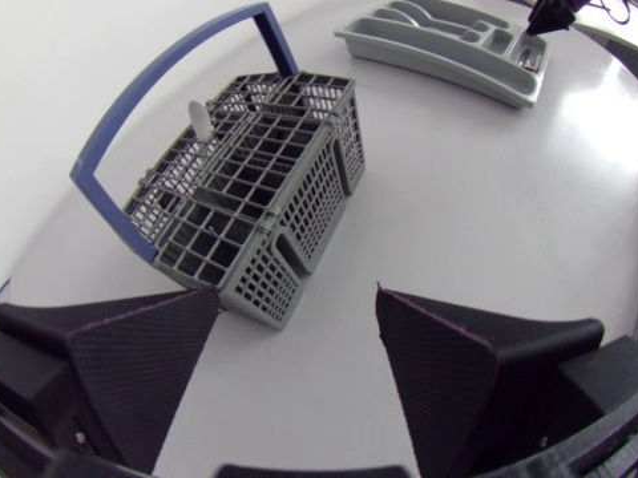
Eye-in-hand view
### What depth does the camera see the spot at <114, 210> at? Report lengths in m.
0.152

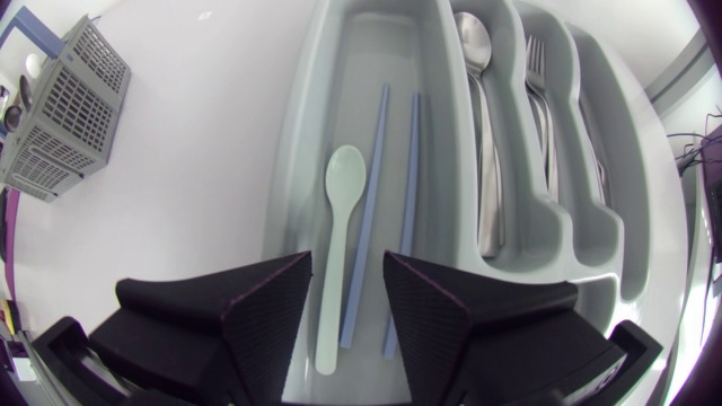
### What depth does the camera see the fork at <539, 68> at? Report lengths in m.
0.173

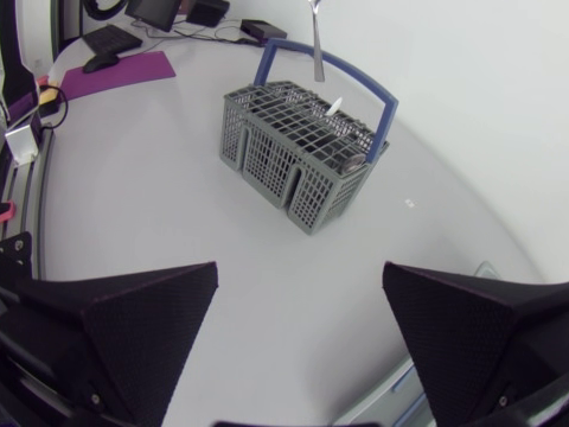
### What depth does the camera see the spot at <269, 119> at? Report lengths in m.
0.350

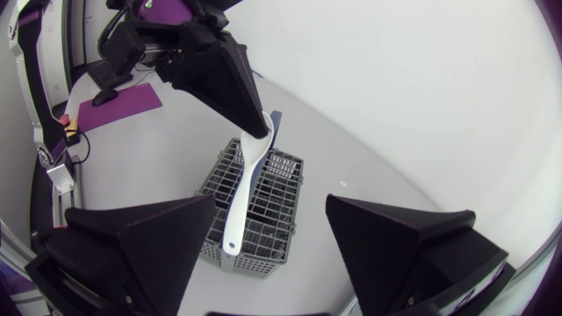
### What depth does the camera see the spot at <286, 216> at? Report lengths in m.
0.281

